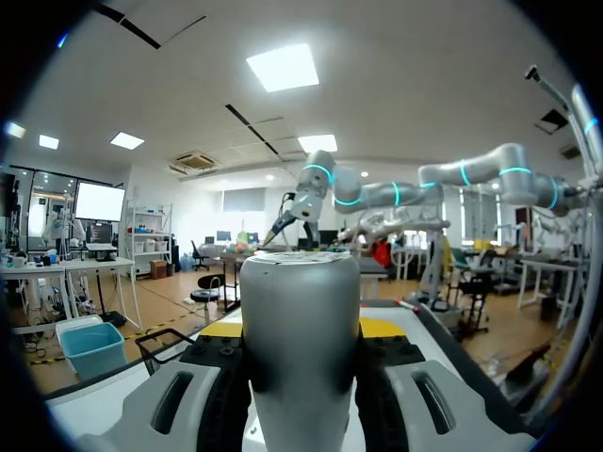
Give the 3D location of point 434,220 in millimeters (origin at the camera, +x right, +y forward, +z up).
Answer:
(1309, 1732, 124)

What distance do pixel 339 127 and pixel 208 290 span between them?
2.763 m

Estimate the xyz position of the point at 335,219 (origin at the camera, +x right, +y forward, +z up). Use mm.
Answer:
(723, 4841, 319)

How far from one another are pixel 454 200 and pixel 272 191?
494.9 cm

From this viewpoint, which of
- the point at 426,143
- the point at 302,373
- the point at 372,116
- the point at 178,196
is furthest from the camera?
the point at 178,196

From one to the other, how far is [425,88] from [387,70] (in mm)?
524

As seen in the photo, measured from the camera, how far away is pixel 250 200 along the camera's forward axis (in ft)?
17.181

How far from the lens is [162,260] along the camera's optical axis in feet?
11.808

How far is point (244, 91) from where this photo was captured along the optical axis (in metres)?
1.798

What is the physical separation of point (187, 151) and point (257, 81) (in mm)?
2326

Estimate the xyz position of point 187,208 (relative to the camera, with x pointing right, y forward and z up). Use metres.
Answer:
(-3.294, 4.793, 0.675)

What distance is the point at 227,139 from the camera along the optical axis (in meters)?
2.960

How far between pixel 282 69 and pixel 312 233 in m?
1.792

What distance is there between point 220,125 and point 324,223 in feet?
10.737

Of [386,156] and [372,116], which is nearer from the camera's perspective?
[372,116]

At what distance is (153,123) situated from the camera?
198.0 centimetres

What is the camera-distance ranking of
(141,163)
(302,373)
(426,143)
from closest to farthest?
(302,373) < (426,143) < (141,163)

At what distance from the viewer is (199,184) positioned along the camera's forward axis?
490.5cm

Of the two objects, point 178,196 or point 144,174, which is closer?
point 144,174

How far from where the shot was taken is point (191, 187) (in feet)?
16.125

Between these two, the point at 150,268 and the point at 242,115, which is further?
the point at 150,268

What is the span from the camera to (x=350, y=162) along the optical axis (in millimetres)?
3785

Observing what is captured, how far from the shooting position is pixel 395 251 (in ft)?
14.095
